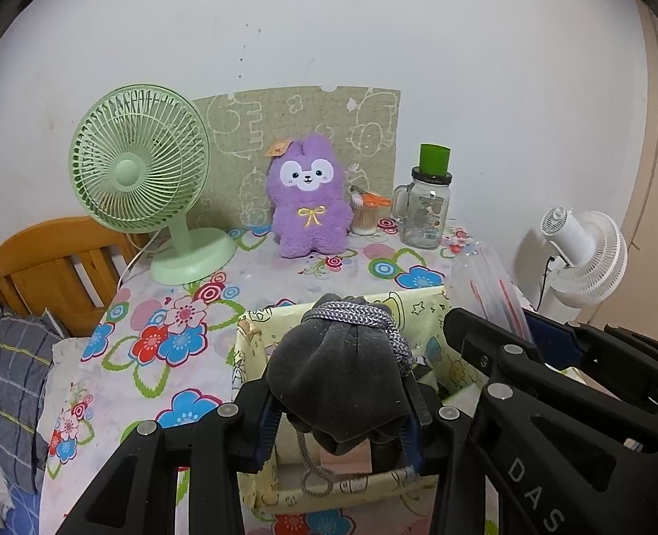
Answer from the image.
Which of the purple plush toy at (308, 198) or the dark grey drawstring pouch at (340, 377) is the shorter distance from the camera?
the dark grey drawstring pouch

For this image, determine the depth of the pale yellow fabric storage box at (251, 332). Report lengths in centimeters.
approx. 21.8 centimeters

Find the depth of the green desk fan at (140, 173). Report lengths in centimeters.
approx. 27.3 centimeters

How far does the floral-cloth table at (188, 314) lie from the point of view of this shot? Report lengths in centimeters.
approx. 36.0 centimeters

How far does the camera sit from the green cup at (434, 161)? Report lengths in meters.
approx. 0.412 meters

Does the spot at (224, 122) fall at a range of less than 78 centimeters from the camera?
yes

